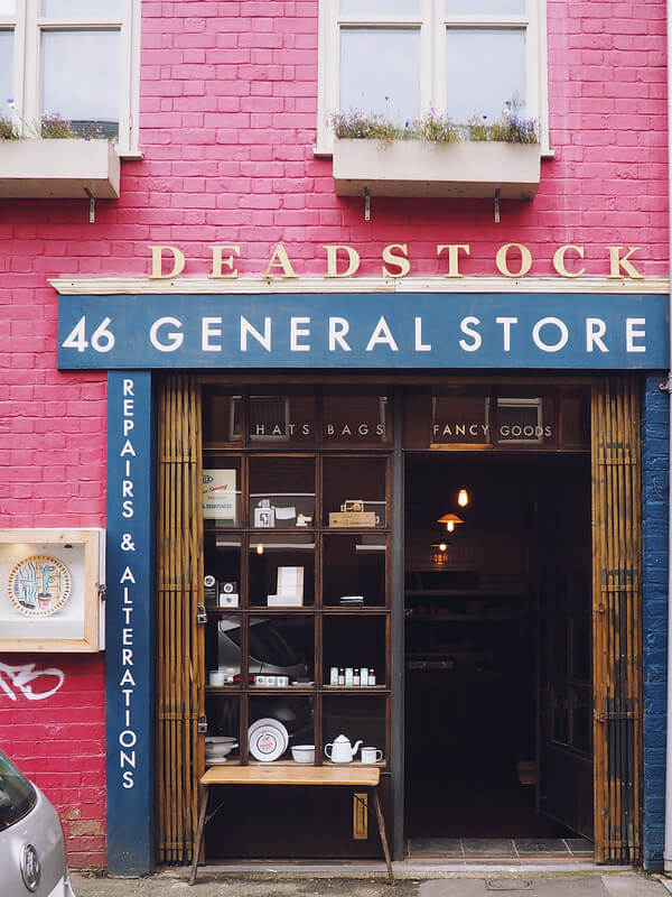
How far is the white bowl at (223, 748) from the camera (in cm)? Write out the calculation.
Edges: (205, 745), (238, 745)
Physical size ≈ 21.9 cm
Size in pixels = 238 - 205 = 33 px
Focal length ≈ 960 px
Distance = focal length * physical size / size in pixels = 960 * 21.9 / 33 = 637.1 cm
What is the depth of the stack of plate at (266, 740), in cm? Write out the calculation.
Edges: (267, 717), (267, 763)
Physical size ≈ 30.3 cm
Size in pixels = 763 - 717 = 46 px
Distance = focal length * physical size / size in pixels = 960 * 30.3 / 46 = 632.3 cm
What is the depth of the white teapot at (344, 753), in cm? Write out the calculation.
Edges: (325, 746), (361, 746)
Physical size ≈ 24.2 cm
Size in pixels = 361 - 325 = 36 px
Distance = focal length * physical size / size in pixels = 960 * 24.2 / 36 = 645.3 cm
